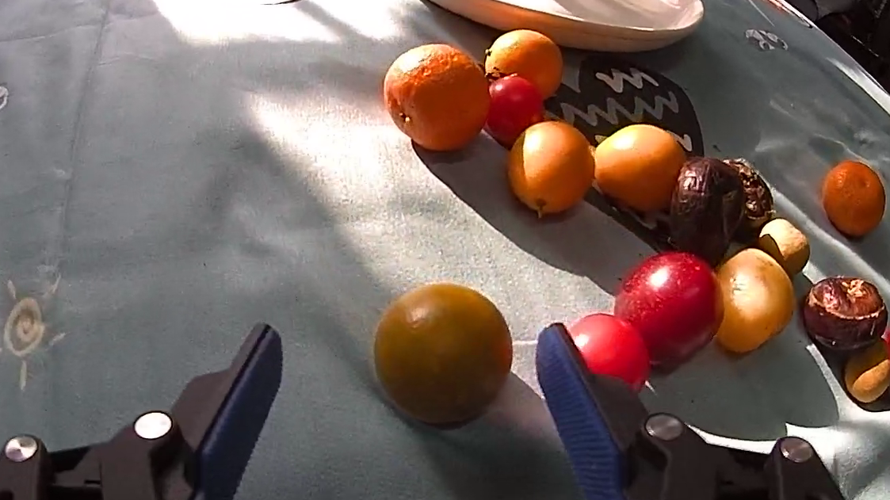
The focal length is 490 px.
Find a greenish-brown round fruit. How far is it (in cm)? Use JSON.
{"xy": [442, 353], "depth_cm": 12.0}
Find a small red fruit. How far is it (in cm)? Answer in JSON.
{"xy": [609, 349], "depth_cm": 13.0}
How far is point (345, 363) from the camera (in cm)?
14.7
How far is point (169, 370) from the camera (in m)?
0.138
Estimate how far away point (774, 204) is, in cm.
21.5
